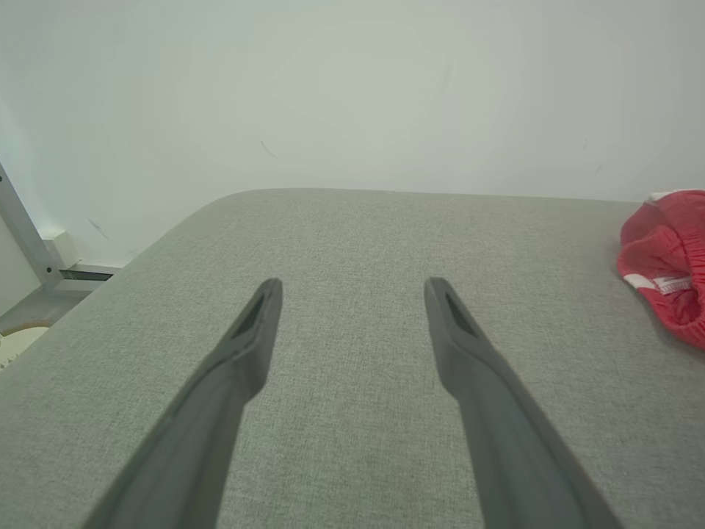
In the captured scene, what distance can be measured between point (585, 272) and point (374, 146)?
1.421ft

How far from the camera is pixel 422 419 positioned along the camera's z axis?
208 millimetres

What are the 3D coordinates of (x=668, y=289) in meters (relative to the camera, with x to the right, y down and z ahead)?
(0.231, 0.018, 0.257)

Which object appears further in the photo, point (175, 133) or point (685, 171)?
point (175, 133)

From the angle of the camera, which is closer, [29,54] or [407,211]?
[407,211]

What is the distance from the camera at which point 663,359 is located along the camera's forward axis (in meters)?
0.227

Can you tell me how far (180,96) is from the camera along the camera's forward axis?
65.9 centimetres

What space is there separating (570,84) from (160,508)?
27.12 inches

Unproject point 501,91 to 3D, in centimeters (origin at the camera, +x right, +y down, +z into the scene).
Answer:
(23.4, -27.1, 57.1)

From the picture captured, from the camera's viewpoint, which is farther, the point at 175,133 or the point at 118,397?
the point at 175,133

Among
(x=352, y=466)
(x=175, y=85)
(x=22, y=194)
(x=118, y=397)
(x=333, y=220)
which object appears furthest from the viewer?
(x=22, y=194)

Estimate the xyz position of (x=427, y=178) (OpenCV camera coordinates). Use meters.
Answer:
(0.135, -0.155, 0.655)

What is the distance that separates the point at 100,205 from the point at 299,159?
50.2 cm

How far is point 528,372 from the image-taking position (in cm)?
22.6

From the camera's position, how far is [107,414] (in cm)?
22.2

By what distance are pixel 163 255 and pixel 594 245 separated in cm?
44.1

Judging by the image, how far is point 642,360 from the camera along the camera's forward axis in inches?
8.95

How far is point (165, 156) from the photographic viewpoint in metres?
0.722

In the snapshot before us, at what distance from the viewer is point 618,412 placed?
0.202 metres

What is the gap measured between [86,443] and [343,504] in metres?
0.160

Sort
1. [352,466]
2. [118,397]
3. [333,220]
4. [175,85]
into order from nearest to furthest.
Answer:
[352,466]
[118,397]
[333,220]
[175,85]

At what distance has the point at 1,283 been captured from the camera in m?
0.778

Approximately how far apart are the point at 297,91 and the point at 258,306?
0.611 metres
